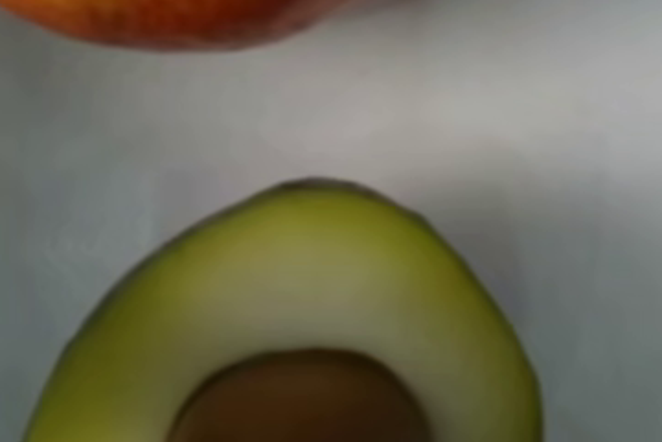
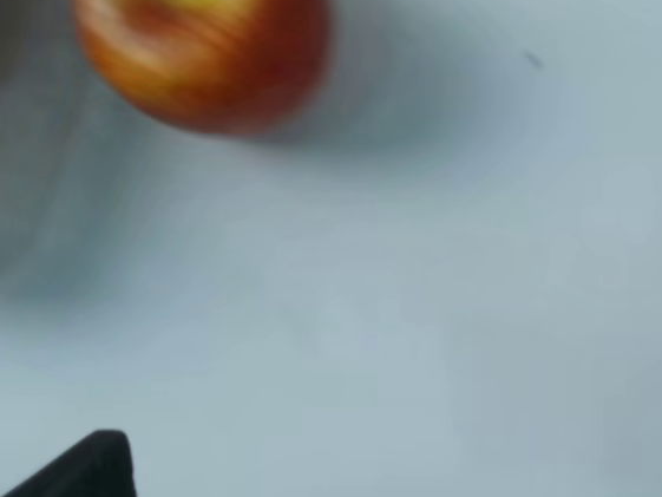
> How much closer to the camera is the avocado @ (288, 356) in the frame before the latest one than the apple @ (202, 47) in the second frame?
2.9 inches.
